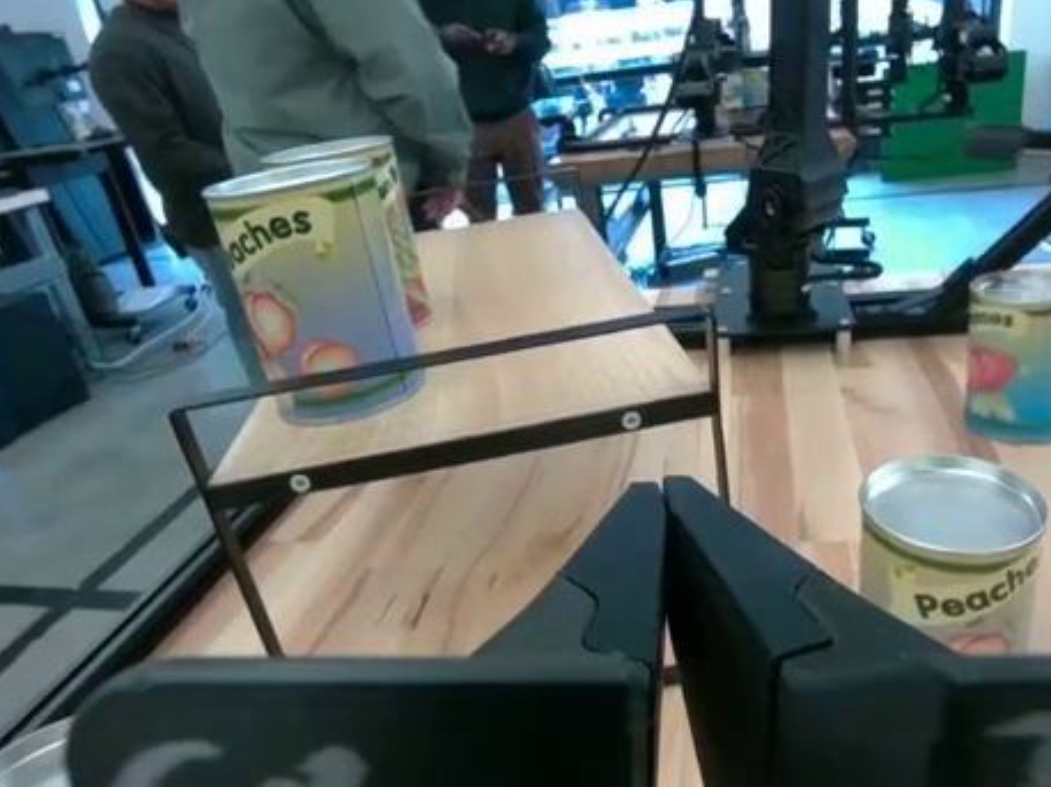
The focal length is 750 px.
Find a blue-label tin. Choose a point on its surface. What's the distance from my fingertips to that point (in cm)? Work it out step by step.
Where the fingertips would meet: at (656, 511), depth ≈ 11.0 cm
Blue-label tin: at (1026, 313), depth ≈ 46.9 cm
Ahead = object depth − fingertip depth = 46.9 − 11.0 = 35.9 cm
Right of the fingertips ≈ 26.9 cm
Down from the fingertips ≈ -6.2 cm
Total distance = √(ahead² + right² + down²) = √(35.9² + 26.9² + (-6.2)²) = 45.3 cm
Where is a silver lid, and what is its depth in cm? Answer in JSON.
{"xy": [951, 508], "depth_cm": 29.3}
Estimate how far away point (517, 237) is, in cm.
56.8
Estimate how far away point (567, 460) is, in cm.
54.7
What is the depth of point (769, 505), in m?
0.47
